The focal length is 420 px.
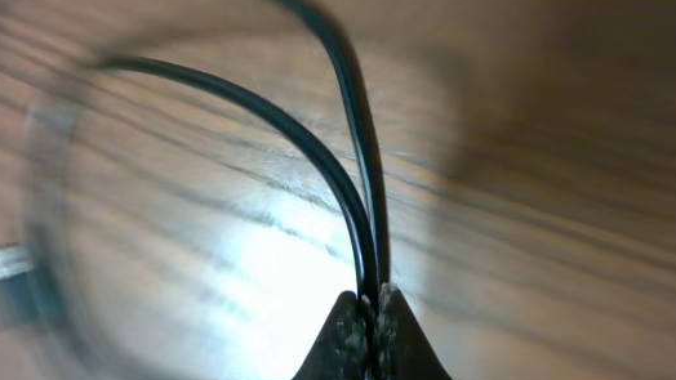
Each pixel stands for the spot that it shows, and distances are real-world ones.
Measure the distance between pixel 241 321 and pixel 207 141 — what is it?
0.064 meters

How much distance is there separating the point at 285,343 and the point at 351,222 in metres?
0.054

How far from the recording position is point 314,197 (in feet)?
0.425

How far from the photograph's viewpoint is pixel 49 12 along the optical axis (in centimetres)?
13.8

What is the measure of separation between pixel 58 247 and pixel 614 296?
190mm

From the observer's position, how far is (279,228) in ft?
0.445

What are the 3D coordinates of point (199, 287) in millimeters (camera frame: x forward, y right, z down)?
(151, -49, 35)

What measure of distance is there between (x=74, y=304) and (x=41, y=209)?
3.9cm

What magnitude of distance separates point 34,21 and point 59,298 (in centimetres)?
10.3

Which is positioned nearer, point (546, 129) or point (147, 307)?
point (546, 129)

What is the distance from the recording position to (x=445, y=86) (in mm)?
110

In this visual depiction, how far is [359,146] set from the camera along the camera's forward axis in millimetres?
121

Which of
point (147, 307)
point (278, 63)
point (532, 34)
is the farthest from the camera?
point (147, 307)

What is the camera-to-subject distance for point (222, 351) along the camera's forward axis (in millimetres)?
156

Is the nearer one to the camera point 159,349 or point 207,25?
point 207,25

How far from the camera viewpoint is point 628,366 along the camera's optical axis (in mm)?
116

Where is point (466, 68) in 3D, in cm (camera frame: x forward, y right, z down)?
(10.8, 3.4, -3.2)

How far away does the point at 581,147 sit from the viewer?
0.344ft

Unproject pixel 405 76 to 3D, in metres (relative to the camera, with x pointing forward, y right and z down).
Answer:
(0.113, 0.019, -0.031)

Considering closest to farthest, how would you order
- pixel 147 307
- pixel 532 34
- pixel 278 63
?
pixel 532 34 → pixel 278 63 → pixel 147 307

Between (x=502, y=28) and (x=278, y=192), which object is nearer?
(x=502, y=28)

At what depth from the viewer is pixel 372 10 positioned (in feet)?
0.363

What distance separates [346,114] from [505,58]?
1.77 inches
